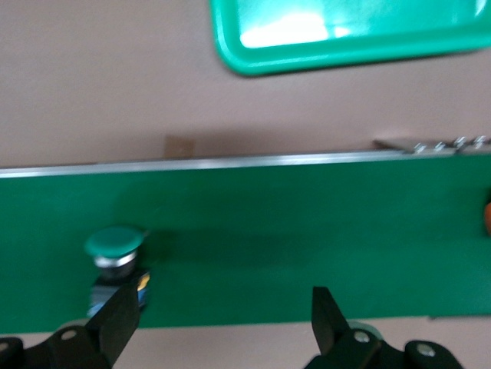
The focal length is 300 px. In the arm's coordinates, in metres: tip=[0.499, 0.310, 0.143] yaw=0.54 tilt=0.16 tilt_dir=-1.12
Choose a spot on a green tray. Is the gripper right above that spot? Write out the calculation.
Green tray: pixel (263, 36)
Going straight down, the gripper lands at: (234, 233)
Error right in the picture ≈ 0.027 m
Error up in the picture ≈ 0.158 m
Picture right, in the arm's axes = (cos(yaw), sin(yaw)) = (cos(0.54), sin(0.54)) = (0.858, 0.514)
Picture up, in the arm's axes = (-sin(yaw), cos(yaw)) = (-0.514, 0.858)
Move = error right × picture right + error up × picture up = 0.027 × (0.858, 0.514) + 0.158 × (-0.514, 0.858) = (-0.058, 0.149) m
Target = tip + move = (0.499, 0.310) + (-0.058, 0.149) = (0.441, 0.459) m
Distance to move = √((-0.058)² + 0.149²) = 0.160 m
Lined up (within 0.02 m)? 0.160 ≥ 0.02, so no
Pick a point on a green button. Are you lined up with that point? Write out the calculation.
Green button: pixel (116, 241)
Going straight down, the gripper lands at: (234, 233)
Error right in the picture ≈ -0.090 m
Error up in the picture ≈ 0.000 m
Picture right, in the arm's axes = (cos(yaw), sin(yaw)) = (cos(0.54), sin(0.54)) = (0.858, 0.514)
Picture up, in the arm's axes = (-sin(yaw), cos(yaw)) = (-0.514, 0.858)
Move = error right × picture right + error up × picture up = -0.090 × (0.858, 0.514) + 0.000 × (-0.514, 0.858) = (-0.077, -0.046) m
Target = tip + move = (0.499, 0.310) + (-0.077, -0.046) = (0.422, 0.264) m
Distance to move = √((-0.077)² + (-0.046)²) = 0.090 m
Lined up (within 0.02 m)? 0.090 ≥ 0.02, so no
